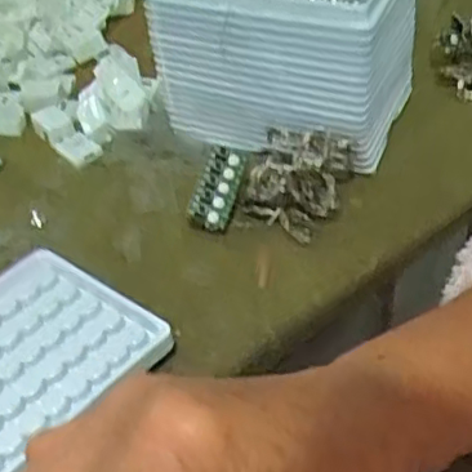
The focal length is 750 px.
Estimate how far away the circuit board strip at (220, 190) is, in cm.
40.7
